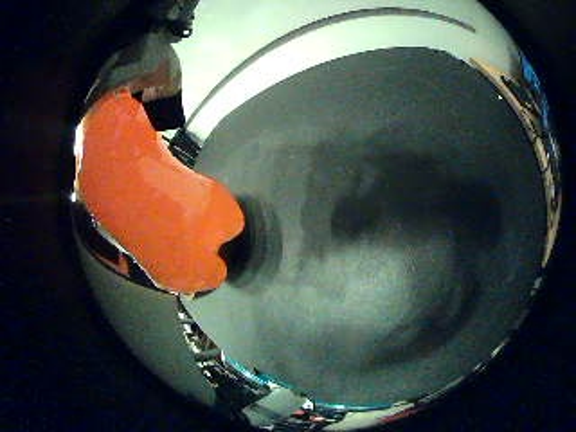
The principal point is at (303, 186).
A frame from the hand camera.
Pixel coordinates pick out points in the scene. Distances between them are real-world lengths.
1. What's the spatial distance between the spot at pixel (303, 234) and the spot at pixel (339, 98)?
28.2 centimeters
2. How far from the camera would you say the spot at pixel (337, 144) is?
22.1 centimeters
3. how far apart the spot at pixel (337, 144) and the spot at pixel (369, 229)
14.0 centimeters
